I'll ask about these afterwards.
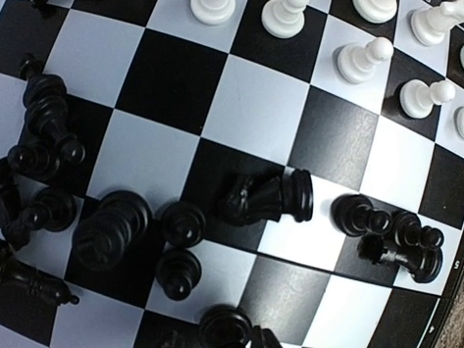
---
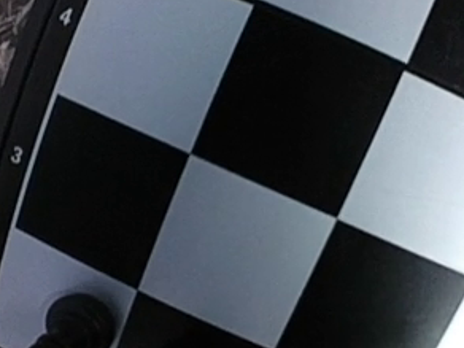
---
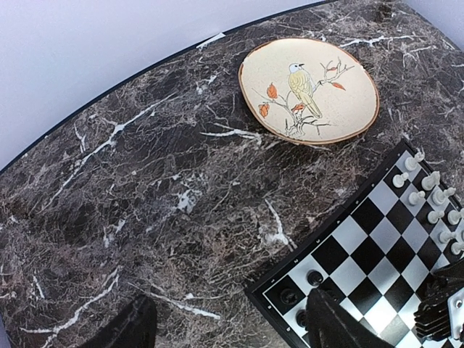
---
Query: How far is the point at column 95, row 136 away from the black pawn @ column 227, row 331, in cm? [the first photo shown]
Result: Around 8.0 cm
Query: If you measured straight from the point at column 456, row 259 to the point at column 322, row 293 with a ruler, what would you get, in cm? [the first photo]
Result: Around 7.3 cm
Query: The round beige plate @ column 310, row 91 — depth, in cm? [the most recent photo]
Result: Around 32.3 cm
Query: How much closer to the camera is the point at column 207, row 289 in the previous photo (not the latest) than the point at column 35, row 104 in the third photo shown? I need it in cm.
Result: 22.7 cm
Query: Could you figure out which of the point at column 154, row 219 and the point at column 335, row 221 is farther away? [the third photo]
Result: The point at column 154, row 219
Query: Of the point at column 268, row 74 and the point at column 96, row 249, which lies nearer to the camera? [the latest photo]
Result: The point at column 96, row 249
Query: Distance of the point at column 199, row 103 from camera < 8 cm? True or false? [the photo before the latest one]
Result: False
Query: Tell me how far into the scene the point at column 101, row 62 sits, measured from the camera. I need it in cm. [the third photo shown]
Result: Around 35.5 cm
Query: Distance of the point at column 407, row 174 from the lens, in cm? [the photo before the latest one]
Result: Around 10.2 cm
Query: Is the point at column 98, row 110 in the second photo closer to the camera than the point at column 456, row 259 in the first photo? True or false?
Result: True
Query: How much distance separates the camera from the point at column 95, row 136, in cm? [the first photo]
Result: Around 10.9 cm
